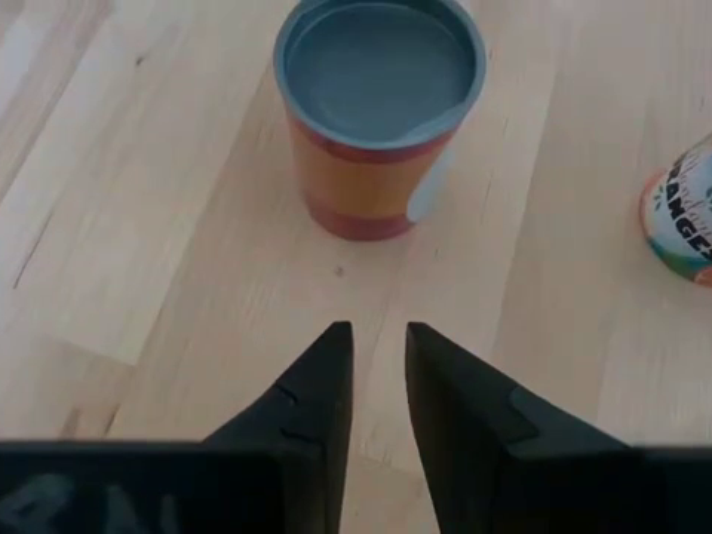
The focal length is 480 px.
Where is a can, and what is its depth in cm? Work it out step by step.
Pixel: (377, 58)
Endpoints: (288, 120), (463, 120)
Apparent size = 463 - 288 = 175 px
Actual size ~ 5.2 cm
Distance from the camera = focal length * actual size / apparent size = 480 * 5.2 / 175 = 14.3 cm
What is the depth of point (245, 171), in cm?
22.9
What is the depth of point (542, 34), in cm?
24.8
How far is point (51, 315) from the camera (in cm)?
21.1
